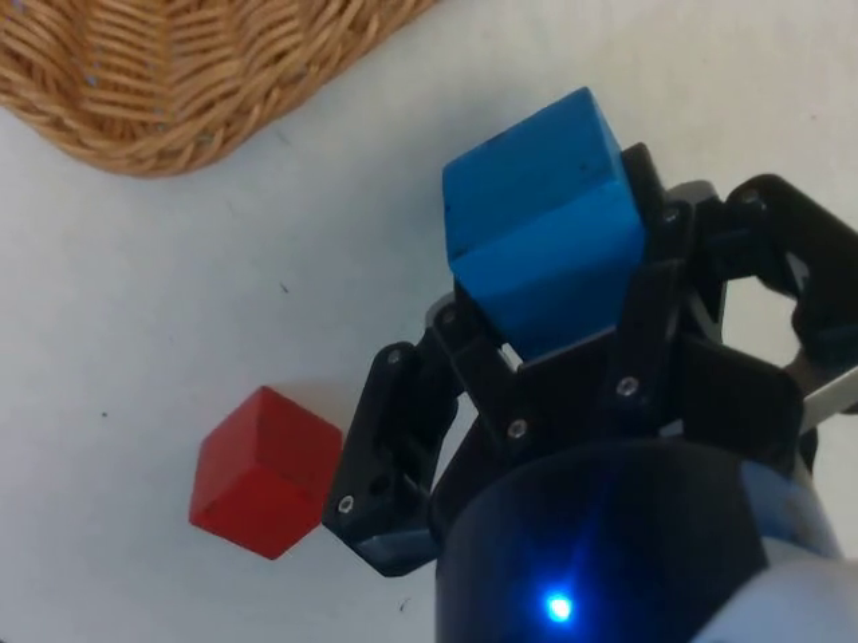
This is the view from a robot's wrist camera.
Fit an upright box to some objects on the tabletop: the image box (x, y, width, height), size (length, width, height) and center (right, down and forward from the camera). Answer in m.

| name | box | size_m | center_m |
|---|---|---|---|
| red cube | [190, 387, 152, 173] | [0.050, 0.049, 0.051] | [-0.076, 0.068, 0.382] |

